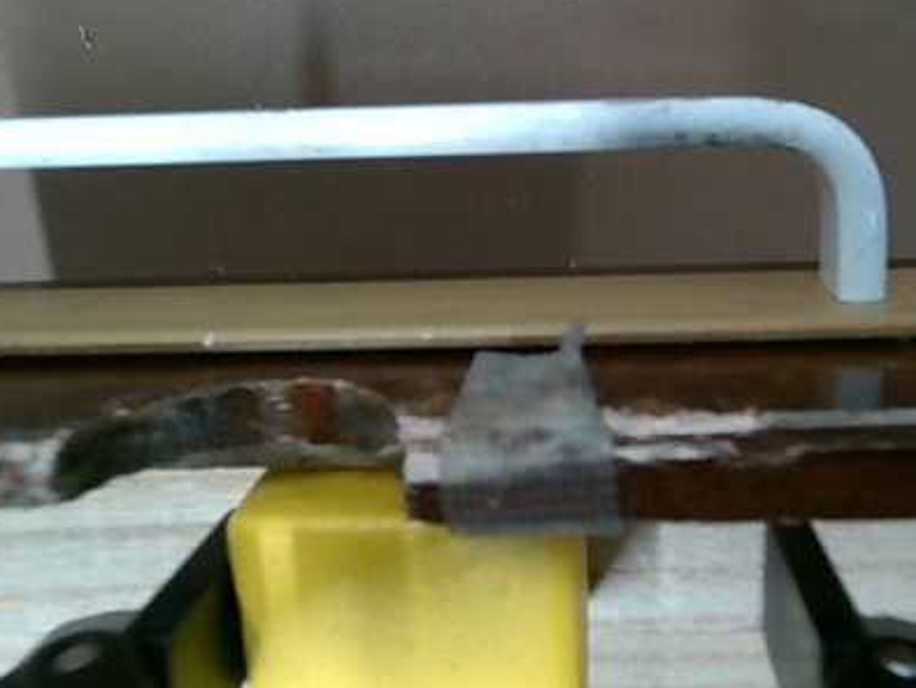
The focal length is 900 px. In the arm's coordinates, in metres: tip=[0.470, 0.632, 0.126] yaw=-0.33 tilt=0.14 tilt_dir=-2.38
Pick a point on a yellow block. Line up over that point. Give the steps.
Yellow block: at (408, 642)
Going straight down, the gripper lands at: (527, 542)
Error right in the image: about -0.014 m
Error up in the image: about 0.006 m (measured parallel to the ground, though from here the point appears below the landing spot)
Image right, in the arm's axes = (cos(yaw), sin(yaw)) = (cos(-0.33), sin(-0.33)) = (0.946, -0.324)
Image up, in the arm's axes = (-sin(yaw), cos(yaw)) = (0.324, 0.946)
Move = error right * image right + error up * image up = -0.014 * (0.946, -0.324) + 0.006 * (0.324, 0.946) = (-0.011, 0.010) m
Target = tip + move = (0.470, 0.632) + (-0.011, 0.010) = (0.459, 0.642) m
Length of the move = sqrt((-0.011)^2 + 0.010^2) = 0.015 m
Lined up already (within 0.02 m)? 0.015 < 0.02, so yes
